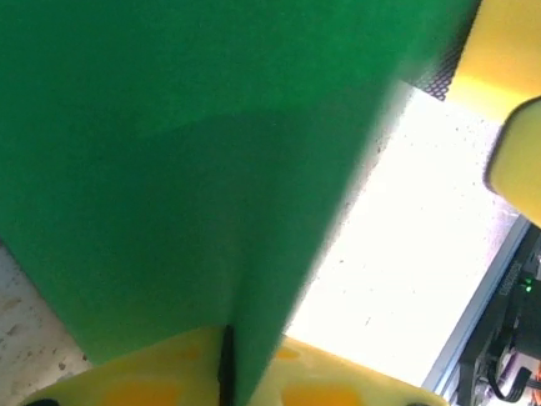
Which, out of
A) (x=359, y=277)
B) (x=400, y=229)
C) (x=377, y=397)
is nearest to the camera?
(x=377, y=397)

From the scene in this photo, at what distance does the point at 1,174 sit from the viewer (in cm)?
6.8

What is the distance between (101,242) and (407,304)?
188 mm

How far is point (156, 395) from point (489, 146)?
274 millimetres

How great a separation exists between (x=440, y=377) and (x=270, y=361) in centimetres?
29.2

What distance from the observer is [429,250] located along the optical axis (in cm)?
24.8

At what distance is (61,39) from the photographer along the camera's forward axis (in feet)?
0.215

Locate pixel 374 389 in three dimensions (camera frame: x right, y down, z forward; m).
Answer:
(0.014, 0.025, 0.070)

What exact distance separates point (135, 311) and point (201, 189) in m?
0.026

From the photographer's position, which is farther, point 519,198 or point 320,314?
point 320,314

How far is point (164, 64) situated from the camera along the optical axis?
3.06 inches

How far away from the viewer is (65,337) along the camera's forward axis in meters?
0.086

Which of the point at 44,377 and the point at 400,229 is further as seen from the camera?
the point at 400,229

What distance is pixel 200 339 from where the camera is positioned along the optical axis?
0.268 ft

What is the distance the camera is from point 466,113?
245mm

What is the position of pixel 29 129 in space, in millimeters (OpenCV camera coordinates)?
(-36, -11, 68)

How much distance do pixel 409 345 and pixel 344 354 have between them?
78 mm

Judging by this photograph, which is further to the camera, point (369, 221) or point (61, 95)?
point (369, 221)

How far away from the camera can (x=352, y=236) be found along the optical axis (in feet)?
0.572

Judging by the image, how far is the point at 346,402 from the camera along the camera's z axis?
7.3cm

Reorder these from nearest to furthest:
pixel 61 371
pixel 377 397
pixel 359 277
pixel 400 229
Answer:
1. pixel 377 397
2. pixel 61 371
3. pixel 359 277
4. pixel 400 229

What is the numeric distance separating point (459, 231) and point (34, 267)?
0.827ft

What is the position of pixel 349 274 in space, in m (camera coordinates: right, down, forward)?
(0.028, 0.025, 0.179)
